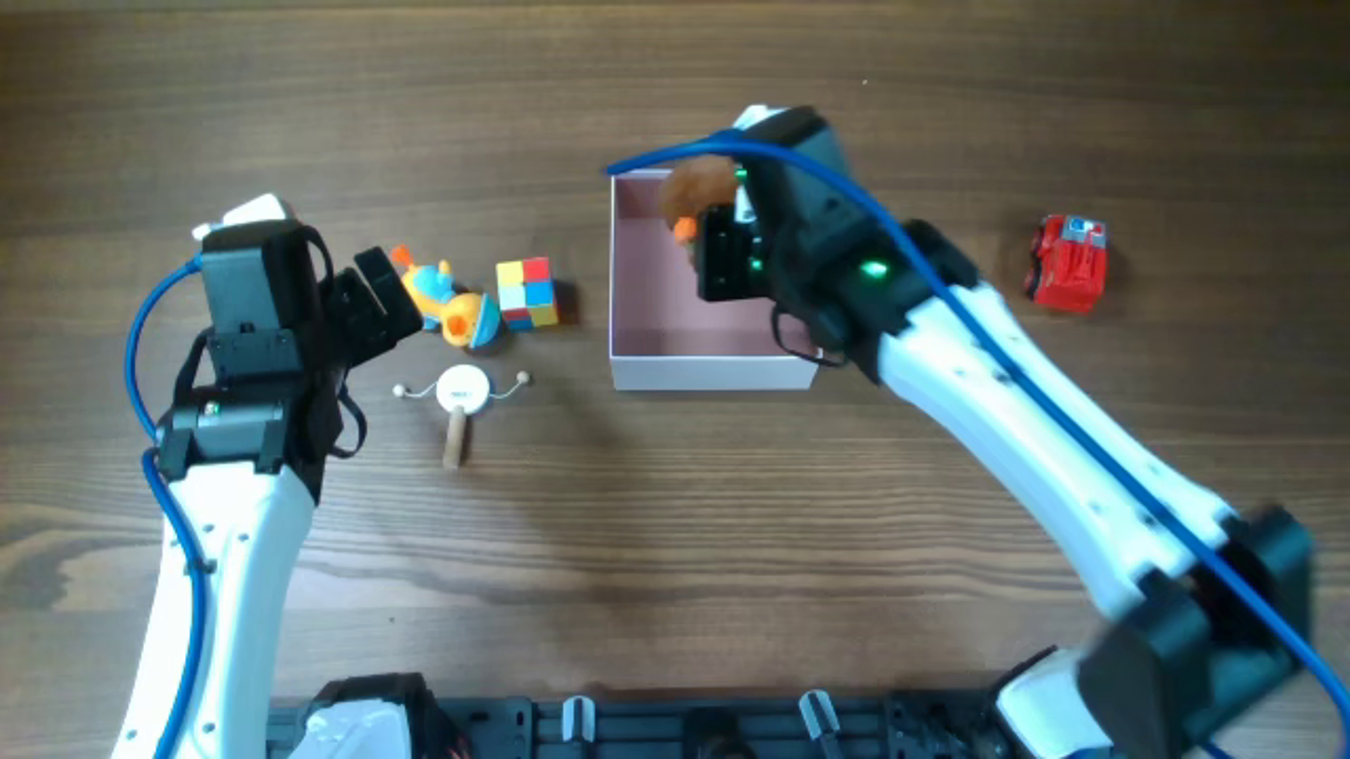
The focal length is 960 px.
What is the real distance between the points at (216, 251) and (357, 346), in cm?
16.5
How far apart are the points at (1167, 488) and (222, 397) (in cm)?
47.9
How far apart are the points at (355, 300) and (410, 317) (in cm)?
4.5
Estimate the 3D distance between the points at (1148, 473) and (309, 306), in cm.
46.8
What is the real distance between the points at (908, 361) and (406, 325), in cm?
38.6
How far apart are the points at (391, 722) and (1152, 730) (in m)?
0.471
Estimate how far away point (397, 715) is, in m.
0.665
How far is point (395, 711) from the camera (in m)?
0.665
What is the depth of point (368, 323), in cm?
68.8
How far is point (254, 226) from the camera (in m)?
0.586
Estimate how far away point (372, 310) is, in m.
0.685
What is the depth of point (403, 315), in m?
0.712
